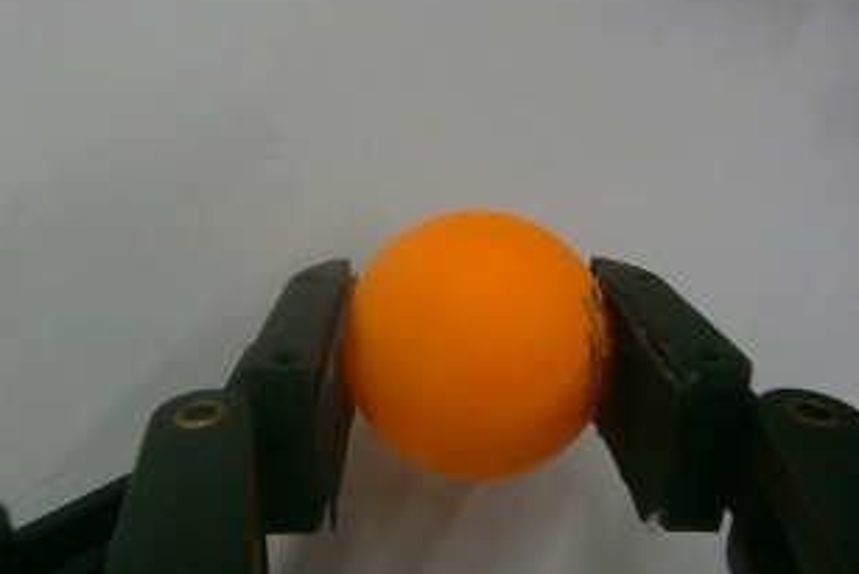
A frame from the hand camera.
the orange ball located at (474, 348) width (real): 3.4cm
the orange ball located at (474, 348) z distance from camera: 6.8cm
